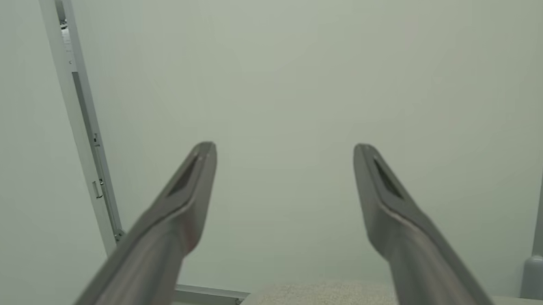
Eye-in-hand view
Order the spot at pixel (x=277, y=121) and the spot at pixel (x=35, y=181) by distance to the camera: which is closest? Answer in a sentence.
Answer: It looks like the spot at pixel (x=35, y=181) is nearer.
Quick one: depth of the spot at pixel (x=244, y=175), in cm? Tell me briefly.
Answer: Estimated at 77.1 cm.
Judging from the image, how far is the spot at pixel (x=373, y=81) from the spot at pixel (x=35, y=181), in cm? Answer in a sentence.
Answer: It's about 61.0 cm.
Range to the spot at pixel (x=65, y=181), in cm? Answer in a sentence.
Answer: Its depth is about 58.1 cm.
